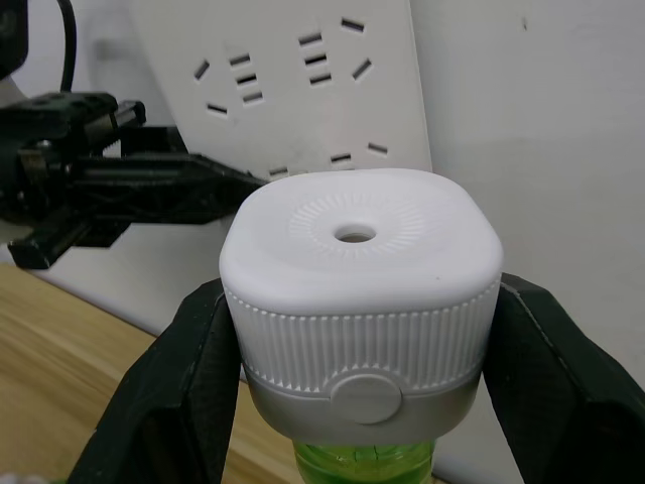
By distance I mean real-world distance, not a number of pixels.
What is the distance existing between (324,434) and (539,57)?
148 millimetres

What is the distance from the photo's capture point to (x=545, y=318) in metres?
0.070

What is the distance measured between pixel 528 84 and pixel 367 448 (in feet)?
0.464

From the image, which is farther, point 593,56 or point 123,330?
point 123,330

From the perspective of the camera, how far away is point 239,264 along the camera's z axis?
0.240 feet

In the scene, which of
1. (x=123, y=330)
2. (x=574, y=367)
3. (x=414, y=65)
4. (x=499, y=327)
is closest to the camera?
(x=574, y=367)

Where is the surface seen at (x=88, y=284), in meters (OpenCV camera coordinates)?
(-0.275, 0.051, 0.453)

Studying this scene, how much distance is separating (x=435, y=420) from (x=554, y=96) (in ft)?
0.433

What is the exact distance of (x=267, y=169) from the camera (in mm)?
160

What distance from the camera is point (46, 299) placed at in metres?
0.471

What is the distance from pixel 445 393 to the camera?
0.248 feet

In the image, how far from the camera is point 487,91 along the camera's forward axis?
156mm

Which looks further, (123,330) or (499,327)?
(123,330)

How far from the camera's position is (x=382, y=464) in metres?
0.089

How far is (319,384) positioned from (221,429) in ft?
0.067

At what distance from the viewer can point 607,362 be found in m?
0.062

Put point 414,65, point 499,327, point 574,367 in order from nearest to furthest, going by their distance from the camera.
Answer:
point 574,367 < point 499,327 < point 414,65

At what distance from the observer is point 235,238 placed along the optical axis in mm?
82

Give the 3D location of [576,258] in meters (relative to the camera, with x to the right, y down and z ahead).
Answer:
(0.114, 0.008, 0.175)

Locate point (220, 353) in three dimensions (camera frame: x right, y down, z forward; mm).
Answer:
(-20, 21, 74)

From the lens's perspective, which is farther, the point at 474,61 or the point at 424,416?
the point at 474,61

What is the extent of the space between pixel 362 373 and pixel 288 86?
0.109 meters

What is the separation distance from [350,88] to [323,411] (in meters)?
0.110
